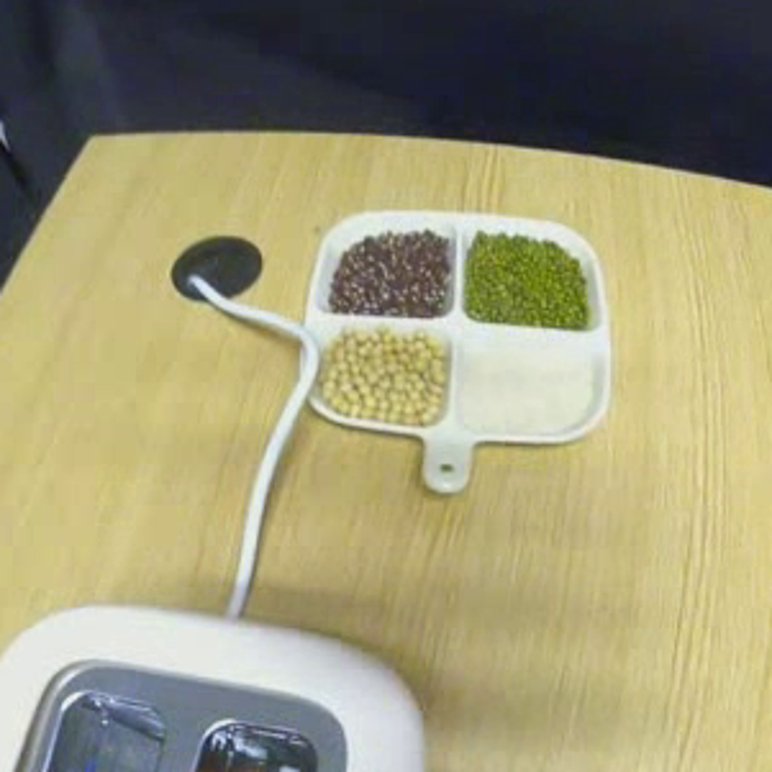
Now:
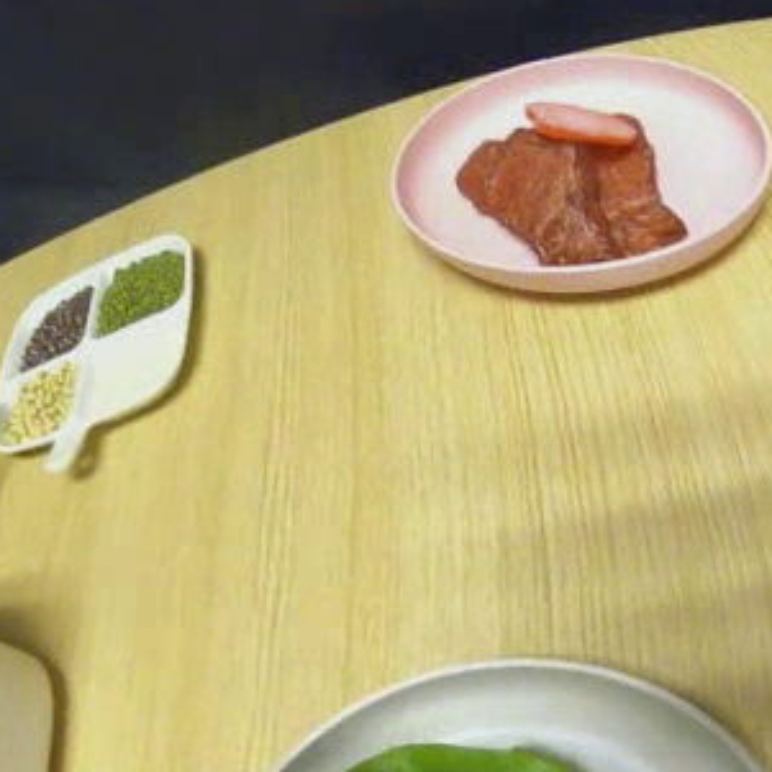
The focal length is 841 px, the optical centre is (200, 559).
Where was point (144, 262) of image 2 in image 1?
[521, 244]
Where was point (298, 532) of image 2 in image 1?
[715, 665]
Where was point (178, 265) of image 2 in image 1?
[576, 274]
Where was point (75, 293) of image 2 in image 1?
[411, 234]
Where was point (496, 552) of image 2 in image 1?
out of view
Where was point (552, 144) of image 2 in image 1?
out of view
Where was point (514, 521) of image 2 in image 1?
out of view
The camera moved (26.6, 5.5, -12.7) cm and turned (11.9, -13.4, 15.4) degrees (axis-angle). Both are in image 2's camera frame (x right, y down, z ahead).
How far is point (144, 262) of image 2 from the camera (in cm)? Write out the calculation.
In image 1: (521, 244)
Lens distortion: too large to triangulate
Depth by eye: about 53.6 cm
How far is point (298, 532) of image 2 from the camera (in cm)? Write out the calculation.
In image 1: (715, 665)
Lens distortion: too large to triangulate
Depth by eye: about 37.5 cm
